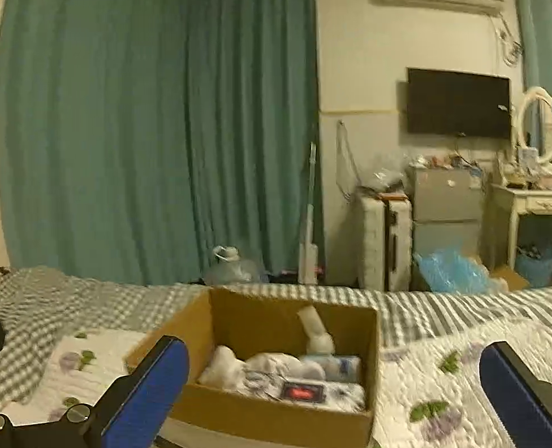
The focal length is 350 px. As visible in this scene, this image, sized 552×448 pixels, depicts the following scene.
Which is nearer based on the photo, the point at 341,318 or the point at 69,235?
the point at 341,318

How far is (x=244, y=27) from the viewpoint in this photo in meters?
2.19

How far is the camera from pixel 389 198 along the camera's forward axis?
71.09 inches

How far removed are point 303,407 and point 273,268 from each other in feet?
7.36

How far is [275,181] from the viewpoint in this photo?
2352mm

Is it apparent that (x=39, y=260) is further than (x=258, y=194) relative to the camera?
No

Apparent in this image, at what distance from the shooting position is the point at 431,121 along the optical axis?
6.483 feet

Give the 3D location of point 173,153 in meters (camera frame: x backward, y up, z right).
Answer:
(-2.161, 0.453, -0.671)

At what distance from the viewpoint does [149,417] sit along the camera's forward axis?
0.269 ft

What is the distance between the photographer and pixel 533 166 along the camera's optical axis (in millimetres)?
1798

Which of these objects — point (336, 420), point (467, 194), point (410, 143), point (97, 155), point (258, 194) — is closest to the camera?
point (336, 420)

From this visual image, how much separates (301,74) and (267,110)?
0.34 meters

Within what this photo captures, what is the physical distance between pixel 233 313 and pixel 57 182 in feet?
3.82

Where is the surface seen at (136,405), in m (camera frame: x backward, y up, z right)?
(-0.077, -0.046, -0.038)

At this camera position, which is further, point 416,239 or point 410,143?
point 410,143

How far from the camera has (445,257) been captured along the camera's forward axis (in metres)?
1.55

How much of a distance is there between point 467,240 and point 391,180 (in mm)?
574

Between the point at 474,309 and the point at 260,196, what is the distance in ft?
6.47

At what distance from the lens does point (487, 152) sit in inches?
77.43

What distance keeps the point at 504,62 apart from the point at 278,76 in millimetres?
1577

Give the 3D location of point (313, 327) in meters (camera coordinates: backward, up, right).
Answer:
(-0.397, -0.122, 0.042)

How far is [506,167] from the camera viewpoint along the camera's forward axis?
1.84 meters

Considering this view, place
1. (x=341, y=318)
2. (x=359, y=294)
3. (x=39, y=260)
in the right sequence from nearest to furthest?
(x=341, y=318), (x=359, y=294), (x=39, y=260)
